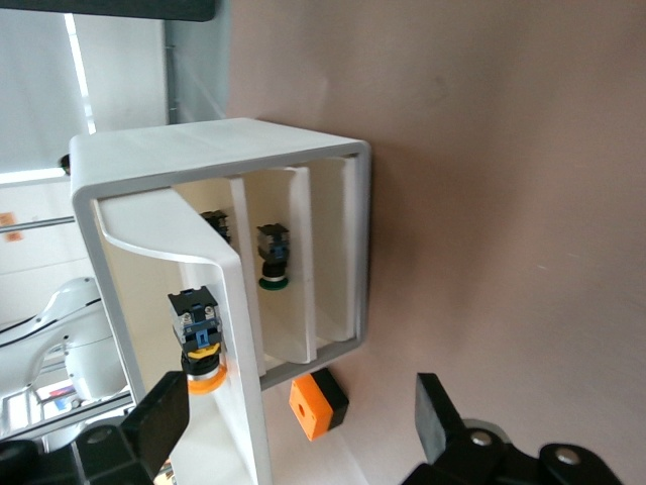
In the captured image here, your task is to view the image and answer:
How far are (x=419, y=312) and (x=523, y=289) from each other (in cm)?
13.5

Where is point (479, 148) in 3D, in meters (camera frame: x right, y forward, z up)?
(0.128, 0.324, 0.082)

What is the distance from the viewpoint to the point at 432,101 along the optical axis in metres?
0.356

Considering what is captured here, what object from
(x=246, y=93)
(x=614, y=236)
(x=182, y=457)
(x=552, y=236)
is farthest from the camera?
(x=246, y=93)

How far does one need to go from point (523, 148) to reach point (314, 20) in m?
0.326

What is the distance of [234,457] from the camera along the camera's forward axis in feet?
1.230

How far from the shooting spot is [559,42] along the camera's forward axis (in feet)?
0.839

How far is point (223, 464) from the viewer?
374 millimetres

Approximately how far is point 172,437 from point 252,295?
288mm

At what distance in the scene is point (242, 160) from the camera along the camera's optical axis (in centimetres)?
35.8

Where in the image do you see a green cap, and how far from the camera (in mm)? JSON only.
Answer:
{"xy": [272, 256], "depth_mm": 474}

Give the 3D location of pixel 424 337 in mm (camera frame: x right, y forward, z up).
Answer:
(110, 437, -102)

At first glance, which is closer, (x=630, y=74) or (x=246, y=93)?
(x=630, y=74)

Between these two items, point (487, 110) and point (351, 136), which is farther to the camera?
point (351, 136)

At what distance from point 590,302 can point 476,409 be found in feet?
0.569

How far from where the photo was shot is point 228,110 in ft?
2.632

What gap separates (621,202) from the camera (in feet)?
0.806

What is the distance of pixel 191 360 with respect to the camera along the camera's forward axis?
0.941 ft
